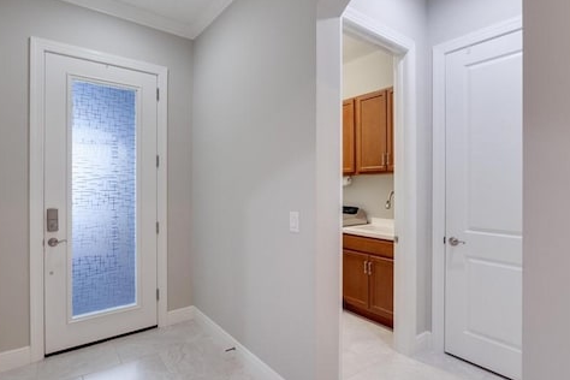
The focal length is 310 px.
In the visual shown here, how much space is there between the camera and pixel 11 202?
78.8 inches

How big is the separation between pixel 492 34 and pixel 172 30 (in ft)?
8.40

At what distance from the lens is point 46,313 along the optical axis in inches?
84.8

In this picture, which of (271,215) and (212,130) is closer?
(271,215)

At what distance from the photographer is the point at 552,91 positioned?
0.80 metres

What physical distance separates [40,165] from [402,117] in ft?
9.09

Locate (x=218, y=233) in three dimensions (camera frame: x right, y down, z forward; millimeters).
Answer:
(-587, 373, 2586)

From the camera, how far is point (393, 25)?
2.36 metres

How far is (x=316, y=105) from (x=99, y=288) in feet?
7.45

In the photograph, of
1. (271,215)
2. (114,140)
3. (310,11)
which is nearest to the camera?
(310,11)

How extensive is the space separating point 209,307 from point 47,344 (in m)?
1.25

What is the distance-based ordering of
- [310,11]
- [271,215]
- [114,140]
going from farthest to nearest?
1. [114,140]
2. [271,215]
3. [310,11]

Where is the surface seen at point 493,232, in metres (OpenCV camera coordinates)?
(1.44, 0.30, 2.35)

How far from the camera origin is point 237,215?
235 centimetres

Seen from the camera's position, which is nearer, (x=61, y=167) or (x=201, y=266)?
(x=61, y=167)

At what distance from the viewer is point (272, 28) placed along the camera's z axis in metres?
2.00

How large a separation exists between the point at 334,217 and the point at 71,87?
7.35ft

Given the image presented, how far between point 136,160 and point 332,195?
1807mm

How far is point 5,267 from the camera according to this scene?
1.99 m

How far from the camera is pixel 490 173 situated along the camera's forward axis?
2.34 meters

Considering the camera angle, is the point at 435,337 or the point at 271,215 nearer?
the point at 271,215

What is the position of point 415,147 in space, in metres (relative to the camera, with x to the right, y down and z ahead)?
(0.98, -0.33, 2.50)

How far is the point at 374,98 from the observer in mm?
3406
